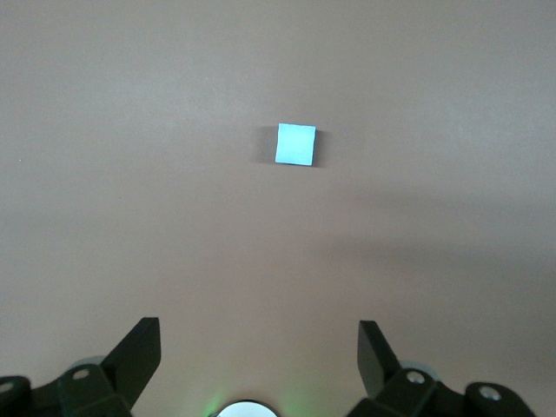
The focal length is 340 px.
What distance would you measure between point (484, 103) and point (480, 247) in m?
0.254

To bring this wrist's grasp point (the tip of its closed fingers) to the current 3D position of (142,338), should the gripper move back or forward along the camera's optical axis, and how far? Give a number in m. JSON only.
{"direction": "back", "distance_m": 0.033}

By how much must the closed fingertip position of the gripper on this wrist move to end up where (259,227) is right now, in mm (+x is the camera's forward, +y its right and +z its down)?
(464, -29, -35)

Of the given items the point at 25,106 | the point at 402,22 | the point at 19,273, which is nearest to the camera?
the point at 402,22

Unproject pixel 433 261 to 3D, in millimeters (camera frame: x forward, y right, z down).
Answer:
(623, 285, 92)

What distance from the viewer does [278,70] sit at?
1.898 ft

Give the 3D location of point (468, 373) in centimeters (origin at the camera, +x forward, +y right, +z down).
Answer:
(65.7, 37.0, 31.8)

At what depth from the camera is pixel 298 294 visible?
2.123 feet

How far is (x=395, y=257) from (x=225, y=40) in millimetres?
491

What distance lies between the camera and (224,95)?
0.589m

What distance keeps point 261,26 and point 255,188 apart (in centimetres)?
27.7

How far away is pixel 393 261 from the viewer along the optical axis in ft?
2.056

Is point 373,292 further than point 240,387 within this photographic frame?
No

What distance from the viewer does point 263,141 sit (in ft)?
1.969

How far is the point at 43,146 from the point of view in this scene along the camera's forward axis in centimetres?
61.9

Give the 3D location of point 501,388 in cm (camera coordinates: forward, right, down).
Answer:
(9.7, 6.4, 5.1)

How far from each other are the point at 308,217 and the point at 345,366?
31.0 cm

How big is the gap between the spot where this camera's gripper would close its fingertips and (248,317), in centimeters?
51.9

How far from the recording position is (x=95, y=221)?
640 millimetres

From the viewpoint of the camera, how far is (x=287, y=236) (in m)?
0.629

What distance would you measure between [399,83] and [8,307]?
2.849 feet

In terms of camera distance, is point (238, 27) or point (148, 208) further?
point (148, 208)

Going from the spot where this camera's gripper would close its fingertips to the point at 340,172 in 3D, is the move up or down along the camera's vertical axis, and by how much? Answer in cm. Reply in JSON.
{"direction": "up", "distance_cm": 13.4}

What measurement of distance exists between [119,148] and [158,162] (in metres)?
0.076

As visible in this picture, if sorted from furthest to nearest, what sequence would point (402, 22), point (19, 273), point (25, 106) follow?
point (19, 273) → point (25, 106) → point (402, 22)

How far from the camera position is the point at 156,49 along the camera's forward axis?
0.581m

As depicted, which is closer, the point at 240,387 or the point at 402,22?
the point at 402,22
